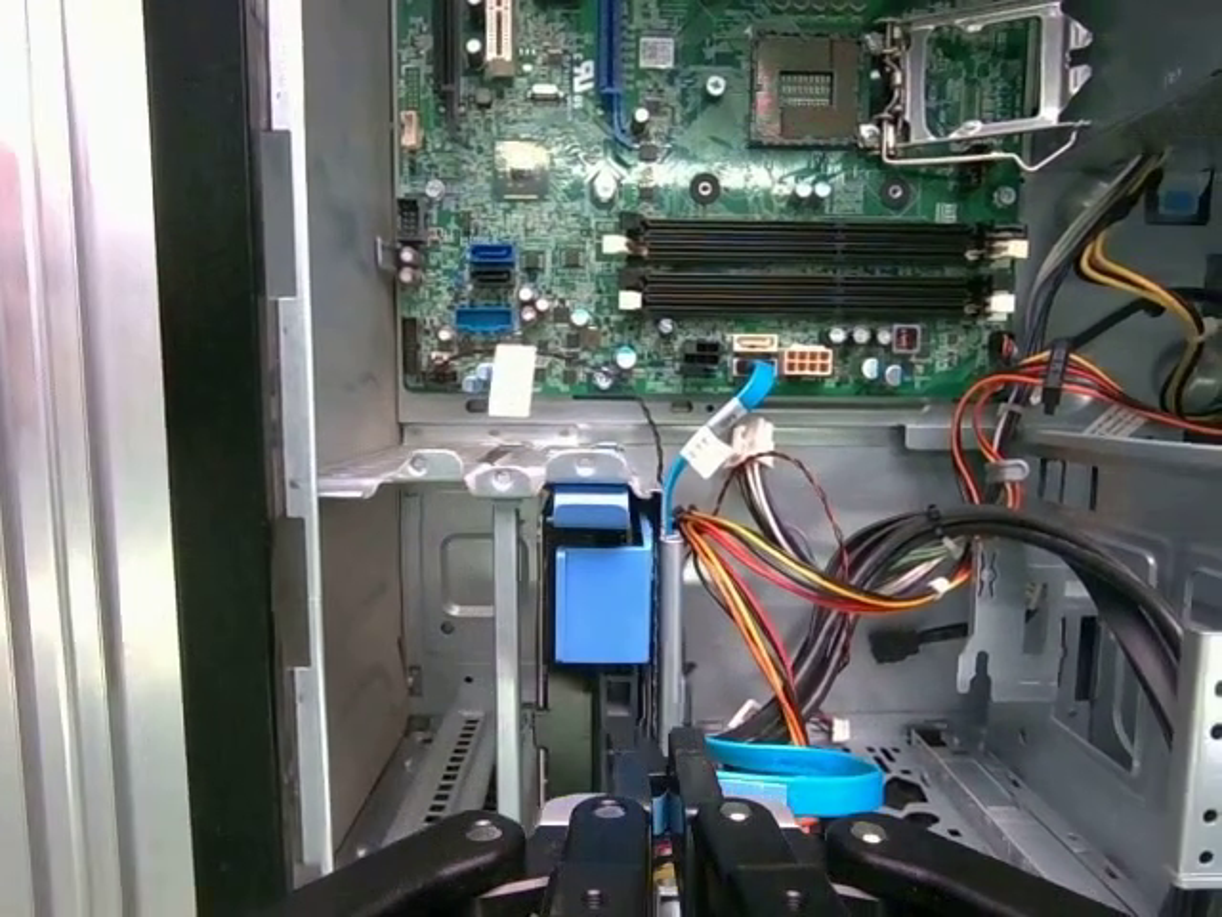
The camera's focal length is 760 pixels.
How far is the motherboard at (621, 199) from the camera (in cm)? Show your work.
Physical span ≈ 24.0 cm
Edge pixels: (398, 199), (1018, 199)
Apparent span = 1018 − 398 = 620 px
Depth = focal length × physical span ÷ apparent span = 760 × 24.0 ÷ 620 = 29.4 cm
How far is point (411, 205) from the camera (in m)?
0.286
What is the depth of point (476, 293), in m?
0.295
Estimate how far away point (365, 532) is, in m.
0.268
